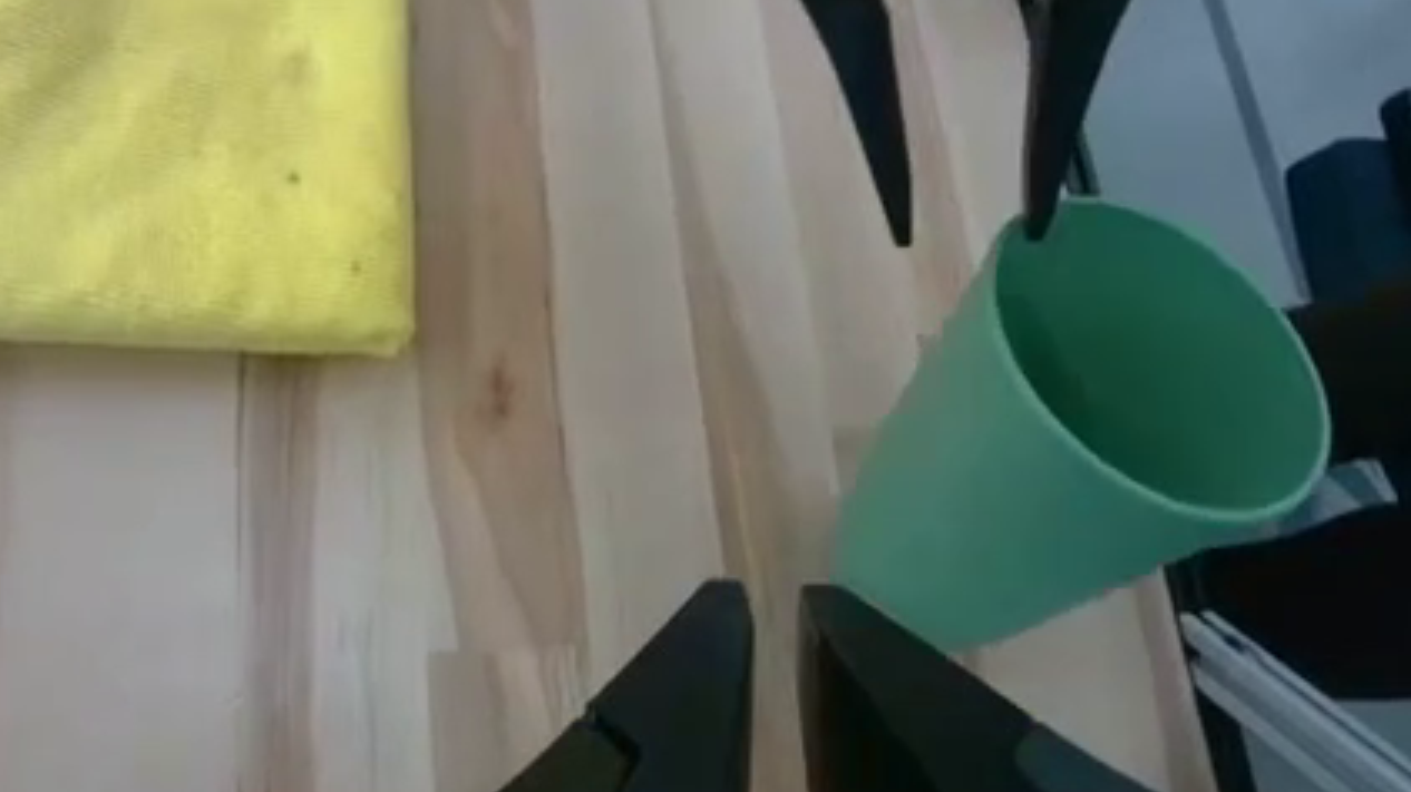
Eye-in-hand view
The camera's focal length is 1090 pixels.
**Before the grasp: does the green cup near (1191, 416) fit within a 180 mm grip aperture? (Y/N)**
Y

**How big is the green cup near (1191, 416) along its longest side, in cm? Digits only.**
11.2

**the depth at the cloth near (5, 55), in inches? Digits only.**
9.7

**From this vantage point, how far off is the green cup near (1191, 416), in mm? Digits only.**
264

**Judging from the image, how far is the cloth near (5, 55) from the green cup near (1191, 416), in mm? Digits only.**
293

